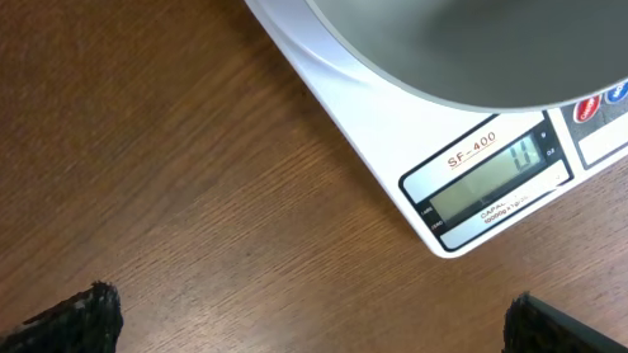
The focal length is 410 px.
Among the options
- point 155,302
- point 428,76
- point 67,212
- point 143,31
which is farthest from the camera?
point 155,302

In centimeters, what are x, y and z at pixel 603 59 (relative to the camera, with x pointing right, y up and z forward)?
(7.4, 3.0, 10.3)

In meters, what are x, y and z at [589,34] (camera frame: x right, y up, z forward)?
(0.076, 0.039, 0.110)

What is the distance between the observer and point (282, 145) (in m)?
0.19

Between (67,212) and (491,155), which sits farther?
(67,212)

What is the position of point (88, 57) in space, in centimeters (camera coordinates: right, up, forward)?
(-9.3, 4.9, 17.0)

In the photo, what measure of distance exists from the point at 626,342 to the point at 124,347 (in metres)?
0.31

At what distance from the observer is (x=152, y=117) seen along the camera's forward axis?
182 mm

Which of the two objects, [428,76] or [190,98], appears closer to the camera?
[428,76]

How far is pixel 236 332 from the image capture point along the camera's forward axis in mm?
235

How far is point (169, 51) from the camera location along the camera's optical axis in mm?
171

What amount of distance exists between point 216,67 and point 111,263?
116 mm

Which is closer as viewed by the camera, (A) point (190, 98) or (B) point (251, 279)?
(A) point (190, 98)

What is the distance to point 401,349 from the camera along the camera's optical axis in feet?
0.82

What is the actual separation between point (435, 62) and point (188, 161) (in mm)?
121

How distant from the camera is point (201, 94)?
17.9 centimetres

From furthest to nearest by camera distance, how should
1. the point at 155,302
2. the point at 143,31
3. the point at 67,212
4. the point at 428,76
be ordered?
the point at 155,302 → the point at 67,212 → the point at 143,31 → the point at 428,76

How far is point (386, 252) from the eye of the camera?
0.717 feet

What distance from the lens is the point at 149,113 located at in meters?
0.18

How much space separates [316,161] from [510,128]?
86 mm

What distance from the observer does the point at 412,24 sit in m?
0.13

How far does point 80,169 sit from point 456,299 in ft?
0.68

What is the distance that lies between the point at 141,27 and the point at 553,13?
0.15m
